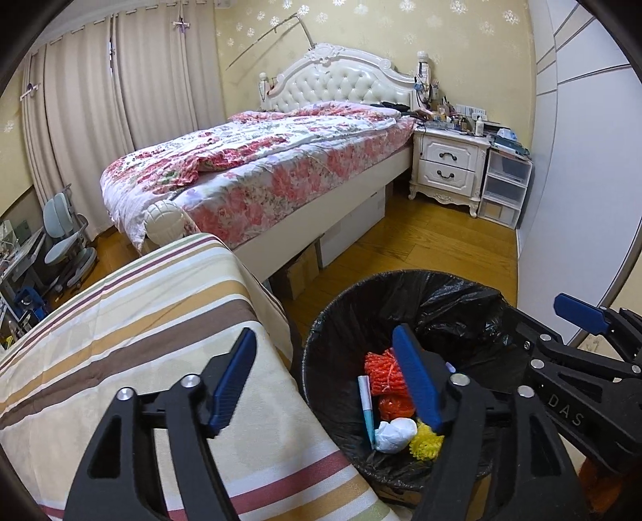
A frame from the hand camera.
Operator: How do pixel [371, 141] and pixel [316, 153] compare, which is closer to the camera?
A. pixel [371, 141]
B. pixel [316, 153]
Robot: B
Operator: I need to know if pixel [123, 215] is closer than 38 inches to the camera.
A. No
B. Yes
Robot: B
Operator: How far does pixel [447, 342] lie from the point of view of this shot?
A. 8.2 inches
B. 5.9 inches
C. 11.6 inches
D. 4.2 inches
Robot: C
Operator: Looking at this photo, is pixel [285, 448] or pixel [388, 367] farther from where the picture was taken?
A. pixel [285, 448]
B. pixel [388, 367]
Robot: B
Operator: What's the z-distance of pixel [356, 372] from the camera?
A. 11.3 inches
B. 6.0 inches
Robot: A
